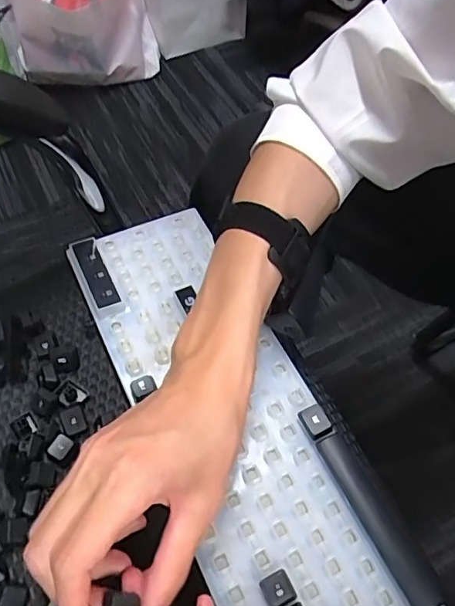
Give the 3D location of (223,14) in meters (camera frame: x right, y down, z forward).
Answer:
(-0.011, -0.773, 1.349)

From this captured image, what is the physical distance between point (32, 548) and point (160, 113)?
1.155m

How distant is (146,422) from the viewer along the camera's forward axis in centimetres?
27.1

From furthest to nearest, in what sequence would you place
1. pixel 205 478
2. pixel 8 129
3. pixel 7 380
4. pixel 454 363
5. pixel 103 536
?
pixel 454 363
pixel 7 380
pixel 8 129
pixel 205 478
pixel 103 536

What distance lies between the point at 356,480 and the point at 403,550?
49mm

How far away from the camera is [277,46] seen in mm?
1244

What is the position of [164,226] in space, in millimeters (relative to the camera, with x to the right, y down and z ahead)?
(-57, -70, 465)

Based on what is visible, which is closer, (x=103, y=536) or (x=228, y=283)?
(x=103, y=536)

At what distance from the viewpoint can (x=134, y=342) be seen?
404 millimetres

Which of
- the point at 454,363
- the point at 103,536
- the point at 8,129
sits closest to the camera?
the point at 103,536

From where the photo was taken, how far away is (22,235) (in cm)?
106.1

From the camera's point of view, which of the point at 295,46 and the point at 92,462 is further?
the point at 295,46

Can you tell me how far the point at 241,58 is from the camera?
4.119 ft

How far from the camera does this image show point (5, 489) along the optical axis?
1.180 feet

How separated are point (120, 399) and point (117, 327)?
0.184 ft

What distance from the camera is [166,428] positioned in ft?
0.885

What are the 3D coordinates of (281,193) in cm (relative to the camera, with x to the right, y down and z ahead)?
(3.6, -7.3, 34.0)

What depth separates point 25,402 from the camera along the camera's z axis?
0.394 metres

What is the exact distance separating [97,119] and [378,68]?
3.007 ft

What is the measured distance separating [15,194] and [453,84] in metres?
1.073

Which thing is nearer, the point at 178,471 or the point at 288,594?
the point at 178,471

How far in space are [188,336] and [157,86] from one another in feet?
3.637

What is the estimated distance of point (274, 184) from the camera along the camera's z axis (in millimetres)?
343
